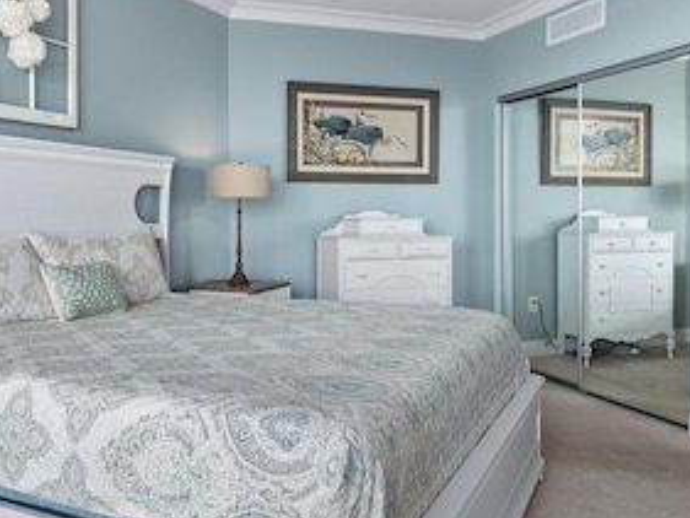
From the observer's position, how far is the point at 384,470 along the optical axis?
4.82 feet

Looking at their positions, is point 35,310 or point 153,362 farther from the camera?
point 35,310

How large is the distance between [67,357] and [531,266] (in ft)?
13.1

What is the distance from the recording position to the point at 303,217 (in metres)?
5.23

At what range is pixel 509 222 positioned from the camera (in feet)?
18.5

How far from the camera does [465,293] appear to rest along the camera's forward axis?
5.73m

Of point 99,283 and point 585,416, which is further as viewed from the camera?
point 585,416

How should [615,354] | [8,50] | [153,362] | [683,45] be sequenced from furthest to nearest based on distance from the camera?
[615,354], [683,45], [8,50], [153,362]

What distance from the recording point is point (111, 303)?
3.03m

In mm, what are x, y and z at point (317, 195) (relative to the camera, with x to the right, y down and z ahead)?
(-209, -468, 5274)

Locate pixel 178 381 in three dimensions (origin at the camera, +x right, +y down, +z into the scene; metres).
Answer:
(-0.42, 0.31, 1.78)

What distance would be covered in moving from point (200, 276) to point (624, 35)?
3046 mm

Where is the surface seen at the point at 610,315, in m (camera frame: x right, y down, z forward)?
(1.73, 0.37, 4.78)

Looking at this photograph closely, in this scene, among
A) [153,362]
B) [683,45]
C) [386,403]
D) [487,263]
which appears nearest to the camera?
[386,403]

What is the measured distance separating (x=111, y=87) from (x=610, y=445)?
3.34 m

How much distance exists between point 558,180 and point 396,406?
3750 mm

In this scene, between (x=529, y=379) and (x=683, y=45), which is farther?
(x=683, y=45)

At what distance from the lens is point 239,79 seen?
505 cm

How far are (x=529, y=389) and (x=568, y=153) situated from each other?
7.82 feet

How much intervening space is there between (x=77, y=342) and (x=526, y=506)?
1902 millimetres

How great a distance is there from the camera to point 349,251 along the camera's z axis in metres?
4.91

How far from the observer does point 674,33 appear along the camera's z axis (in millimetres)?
4072

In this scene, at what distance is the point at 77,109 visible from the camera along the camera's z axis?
3698 millimetres
